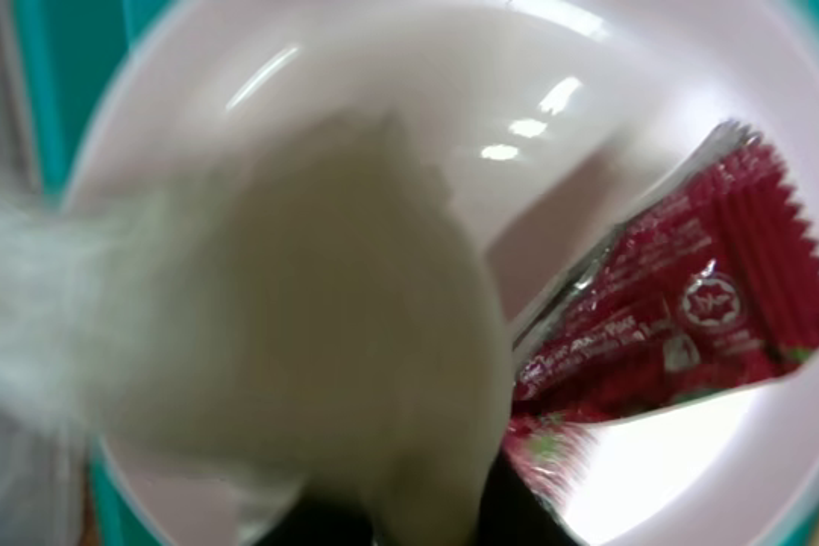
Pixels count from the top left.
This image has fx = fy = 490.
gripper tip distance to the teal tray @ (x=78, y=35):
0.121m
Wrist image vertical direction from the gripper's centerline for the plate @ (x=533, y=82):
Up
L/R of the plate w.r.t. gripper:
Right
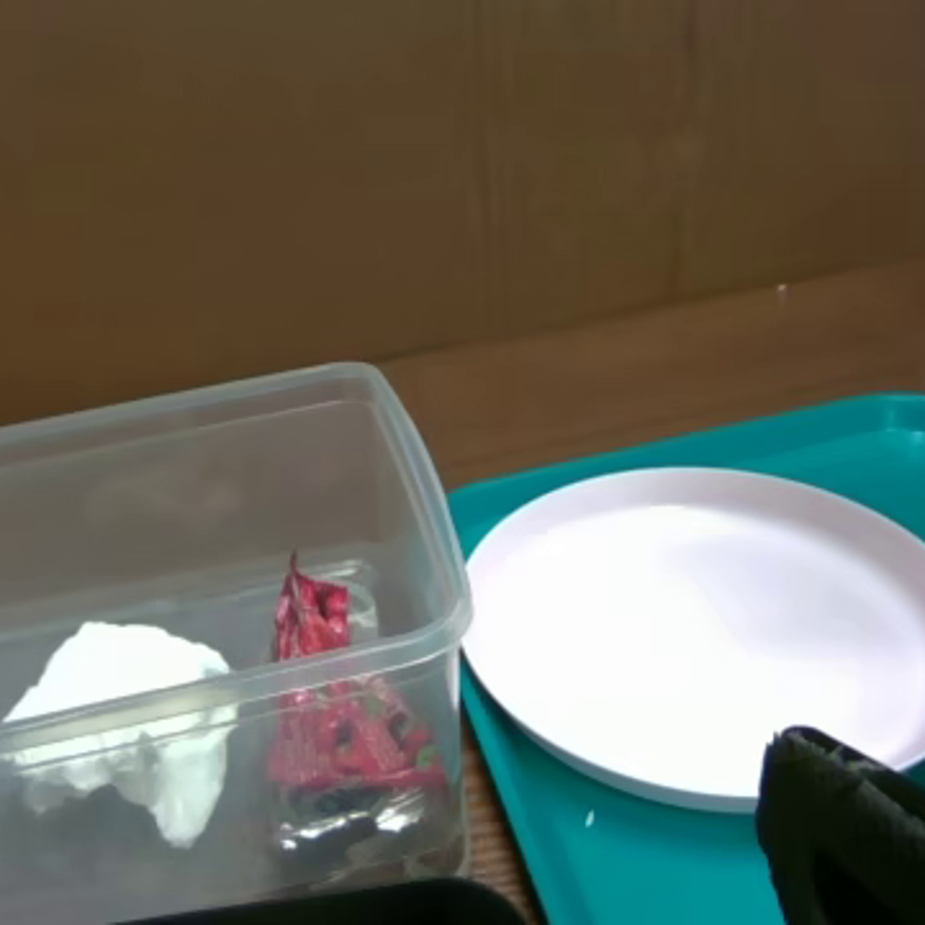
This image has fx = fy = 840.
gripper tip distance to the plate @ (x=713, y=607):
0.282m
